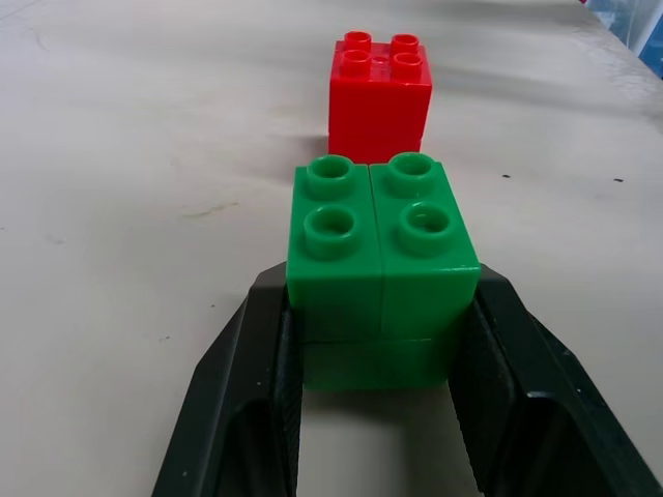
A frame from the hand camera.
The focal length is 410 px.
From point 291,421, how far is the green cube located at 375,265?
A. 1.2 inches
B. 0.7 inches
A. 1.2 inches
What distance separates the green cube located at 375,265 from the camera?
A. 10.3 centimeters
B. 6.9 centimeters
B. 6.9 centimeters
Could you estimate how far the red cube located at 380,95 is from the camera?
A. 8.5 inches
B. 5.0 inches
B. 5.0 inches
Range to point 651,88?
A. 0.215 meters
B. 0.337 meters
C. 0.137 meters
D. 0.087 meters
A. 0.215 meters
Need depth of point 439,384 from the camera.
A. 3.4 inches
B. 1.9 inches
A. 3.4 inches
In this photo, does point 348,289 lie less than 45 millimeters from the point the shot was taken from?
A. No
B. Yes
A. No
